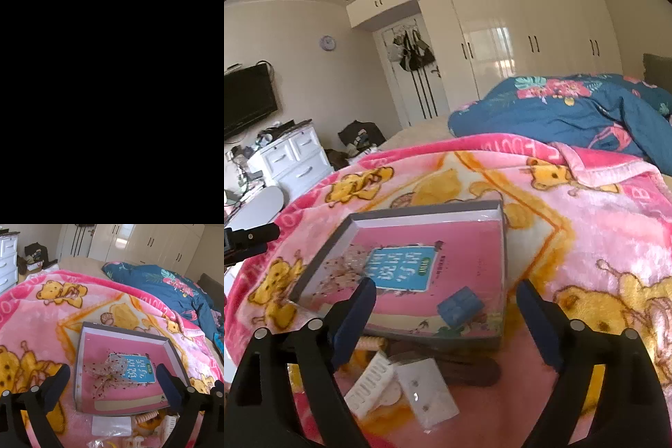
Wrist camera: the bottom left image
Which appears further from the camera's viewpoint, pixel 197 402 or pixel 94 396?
pixel 94 396

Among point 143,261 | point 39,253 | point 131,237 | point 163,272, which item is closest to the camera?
point 163,272

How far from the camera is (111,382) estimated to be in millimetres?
221

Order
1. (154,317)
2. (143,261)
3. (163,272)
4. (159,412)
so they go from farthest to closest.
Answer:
(143,261) > (163,272) > (154,317) > (159,412)

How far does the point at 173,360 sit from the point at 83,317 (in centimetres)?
33.6

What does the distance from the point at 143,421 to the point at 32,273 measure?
1743 mm

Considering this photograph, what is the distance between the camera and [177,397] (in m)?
0.066

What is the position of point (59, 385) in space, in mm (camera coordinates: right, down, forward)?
(-43, 40, 81)

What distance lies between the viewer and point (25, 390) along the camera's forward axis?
0.159 meters

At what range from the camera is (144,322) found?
0.472 meters

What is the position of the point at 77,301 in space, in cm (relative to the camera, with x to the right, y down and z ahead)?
(-13.1, -13.2, 42.0)

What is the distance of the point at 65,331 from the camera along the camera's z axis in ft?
0.993

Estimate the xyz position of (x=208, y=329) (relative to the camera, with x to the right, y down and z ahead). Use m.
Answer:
(0.677, -0.041, 0.605)

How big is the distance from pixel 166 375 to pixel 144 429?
0.191 metres

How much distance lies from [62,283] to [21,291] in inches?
7.87

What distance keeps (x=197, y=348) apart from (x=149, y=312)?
12.27 inches

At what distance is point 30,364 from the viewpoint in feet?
0.680

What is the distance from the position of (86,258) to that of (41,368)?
4.865 ft

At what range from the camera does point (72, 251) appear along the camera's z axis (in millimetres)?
2353

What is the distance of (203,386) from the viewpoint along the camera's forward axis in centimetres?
30.4

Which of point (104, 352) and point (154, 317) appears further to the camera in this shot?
point (154, 317)

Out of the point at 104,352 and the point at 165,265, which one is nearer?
the point at 104,352

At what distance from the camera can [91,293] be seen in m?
0.500
